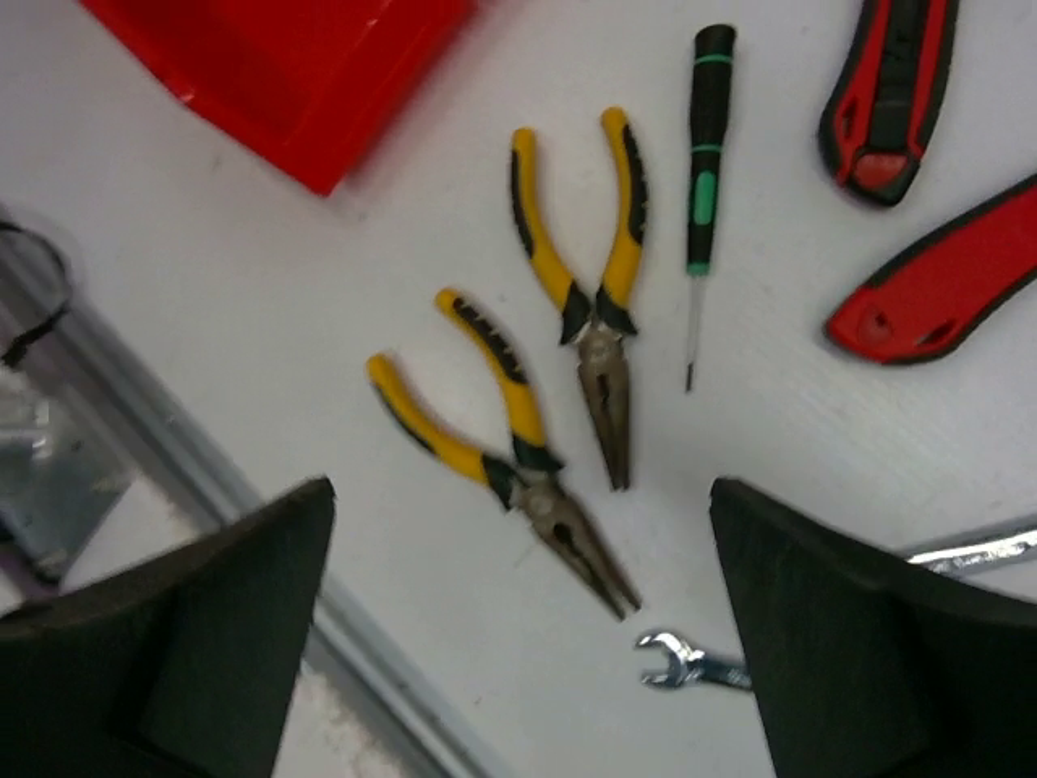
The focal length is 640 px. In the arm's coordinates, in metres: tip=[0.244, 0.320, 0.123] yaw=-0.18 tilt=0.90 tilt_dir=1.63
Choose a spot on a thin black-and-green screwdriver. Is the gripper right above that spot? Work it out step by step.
Thin black-and-green screwdriver: pixel (715, 41)
Going straight down, the gripper lands at: (608, 453)
Error right in the picture ≈ 0.047 m
Error up in the picture ≈ 0.164 m
Picture right, in the arm's axes = (cos(yaw), sin(yaw)) = (cos(-0.18), sin(-0.18)) = (0.984, -0.179)
Picture up, in the arm's axes = (-sin(yaw), cos(yaw)) = (0.179, 0.984)
Move = error right × picture right + error up × picture up = 0.047 × (0.984, -0.179) + 0.164 × (0.179, 0.984) = (0.076, 0.153) m
Target = tip + move = (0.244, 0.320) + (0.076, 0.153) = (0.320, 0.473) m
Distance to move = √(0.076² + 0.153²) = 0.171 m
Lined up (within 0.02 m)? 0.171 ≥ 0.02, so no
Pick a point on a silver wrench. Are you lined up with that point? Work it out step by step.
Silver wrench: pixel (692, 665)
Going straight down, the gripper lands at: (608, 453)
Error right in the picture ≈ 0.034 m
Error up in the picture ≈ -0.090 m
Picture right, in the arm's axes = (cos(yaw), sin(yaw)) = (cos(-0.18), sin(-0.18)) = (0.984, -0.179)
Picture up, in the arm's axes = (-sin(yaw), cos(yaw)) = (0.179, 0.984)
Move = error right × picture right + error up × picture up = 0.034 × (0.984, -0.179) + (-0.090) × (0.179, 0.984) = (0.017, -0.095) m
Target = tip + move = (0.244, 0.320) + (0.017, -0.095) = (0.261, 0.225) m
Distance to move = √(0.017² + (-0.095)²) = 0.097 m
Lined up (within 0.02 m)? 0.097 ≥ 0.02, so no
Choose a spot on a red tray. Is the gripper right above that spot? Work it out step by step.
Red tray: pixel (303, 80)
Going straight down, the gripper lands at: (608, 453)
Error right in the picture ≈ -0.150 m
Error up in the picture ≈ 0.184 m
Picture right, in the arm's axes = (cos(yaw), sin(yaw)) = (cos(-0.18), sin(-0.18)) = (0.984, -0.179)
Picture up, in the arm's axes = (-sin(yaw), cos(yaw)) = (0.179, 0.984)
Move = error right × picture right + error up × picture up = -0.150 × (0.984, -0.179) + 0.184 × (0.179, 0.984) = (-0.115, 0.208) m
Target = tip + move = (0.244, 0.320) + (-0.115, 0.208) = (0.129, 0.528) m
Distance to move = √((-0.115)² + 0.208²) = 0.238 m
Lined up (within 0.02 m)? 0.238 ≥ 0.02, so no
